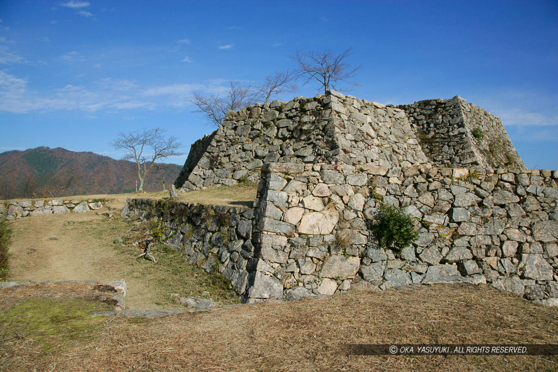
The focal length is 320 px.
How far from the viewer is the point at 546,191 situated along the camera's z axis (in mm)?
7570

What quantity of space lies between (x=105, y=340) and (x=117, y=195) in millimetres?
15781

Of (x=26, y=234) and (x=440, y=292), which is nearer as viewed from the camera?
(x=440, y=292)

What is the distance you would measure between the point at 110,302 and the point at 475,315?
595cm

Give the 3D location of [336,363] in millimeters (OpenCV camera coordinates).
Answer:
(615, 1901, 3477)

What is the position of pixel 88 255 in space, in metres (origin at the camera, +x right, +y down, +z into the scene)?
(-5.81, 2.12, 9.88)

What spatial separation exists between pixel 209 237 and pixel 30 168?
159ft

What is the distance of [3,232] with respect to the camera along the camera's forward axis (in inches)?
409

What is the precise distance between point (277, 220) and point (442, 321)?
365 cm

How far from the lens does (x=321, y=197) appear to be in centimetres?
745

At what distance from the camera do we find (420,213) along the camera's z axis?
7410 millimetres

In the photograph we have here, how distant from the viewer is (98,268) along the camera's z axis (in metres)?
8.96

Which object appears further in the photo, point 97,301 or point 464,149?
point 464,149

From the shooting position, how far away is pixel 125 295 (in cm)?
679

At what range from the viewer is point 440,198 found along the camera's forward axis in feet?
24.6

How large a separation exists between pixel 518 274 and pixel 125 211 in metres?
13.2

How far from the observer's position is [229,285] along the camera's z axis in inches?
283

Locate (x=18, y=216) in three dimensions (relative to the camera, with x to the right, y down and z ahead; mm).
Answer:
(-10465, 1225, 13039)

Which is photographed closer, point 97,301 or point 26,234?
point 97,301

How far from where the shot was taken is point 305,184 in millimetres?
7473

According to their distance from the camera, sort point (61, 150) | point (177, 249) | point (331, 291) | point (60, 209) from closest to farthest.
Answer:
point (331, 291), point (177, 249), point (60, 209), point (61, 150)

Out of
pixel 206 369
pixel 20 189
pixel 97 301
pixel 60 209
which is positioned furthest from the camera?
pixel 20 189

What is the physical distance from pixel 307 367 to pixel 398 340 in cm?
131
